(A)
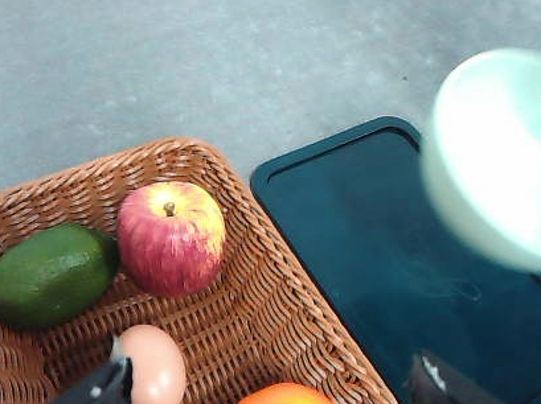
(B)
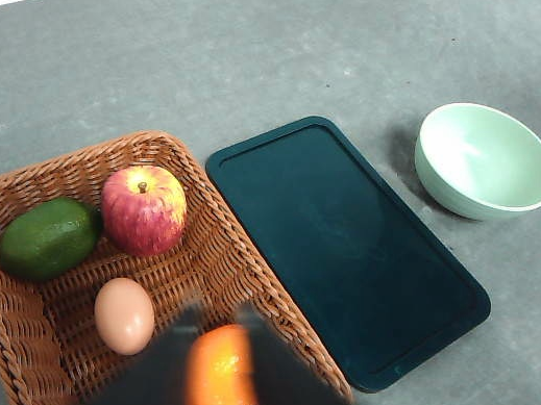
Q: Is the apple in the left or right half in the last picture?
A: left
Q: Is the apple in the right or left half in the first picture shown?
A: left
